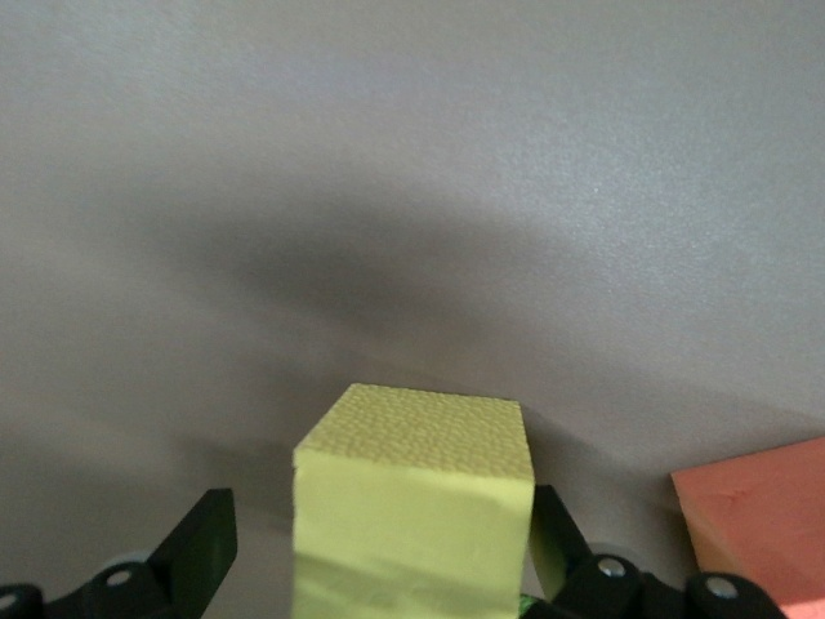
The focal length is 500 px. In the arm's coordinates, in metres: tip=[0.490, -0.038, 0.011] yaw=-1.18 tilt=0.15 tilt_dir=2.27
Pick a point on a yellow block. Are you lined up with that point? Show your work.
Yellow block: pixel (413, 516)
Spot straight below the gripper: (382, 493)
Gap right in the picture ≈ 0.017 m
Gap up in the picture ≈ 0.022 m (measured in the arm's xy plane; from this camera angle, the point appears below the landing spot)
Picture right, in the arm's axes = (cos(yaw), sin(yaw)) = (cos(-1.18), sin(-1.18)) = (0.381, -0.925)
Picture up, in the arm's axes = (-sin(yaw), cos(yaw)) = (0.925, 0.381)
Move = gap right * picture right + gap up * picture up = 0.017 * (0.381, -0.925) + 0.022 * (0.925, 0.381) = (0.027, -0.007) m
Goal = tip + move = (0.490, -0.038) + (0.027, -0.007) = (0.517, -0.045) m
Distance to move = sqrt(0.027^2 + (-0.007)^2) = 0.028 m
Lined up (within 0.02 m)? 0.028 >= 0.02, so no
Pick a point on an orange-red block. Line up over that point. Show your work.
Orange-red block: pixel (761, 529)
Spot straight below the gripper: (382, 493)
Gap right in the picture ≈ 0.103 m
Gap up in the picture ≈ 0.008 m (measured in the arm's xy plane; from this camera angle, the point appears below the landing spot)
Picture right, in the arm's axes = (cos(yaw), sin(yaw)) = (cos(-1.18), sin(-1.18)) = (0.381, -0.925)
Picture up, in the arm's axes = (-sin(yaw), cos(yaw)) = (0.925, 0.381)
Move = gap right * picture right + gap up * picture up = 0.103 * (0.381, -0.925) + 0.008 * (0.925, 0.381) = (0.047, -0.092) m
Goal = tip + move = (0.490, -0.038) + (0.047, -0.092) = (0.537, -0.130) m
Distance to move = sqrt(0.047^2 + (-0.092)^2) = 0.103 m
Lined up already (within 0.02 m)? 0.103 >= 0.02, so no
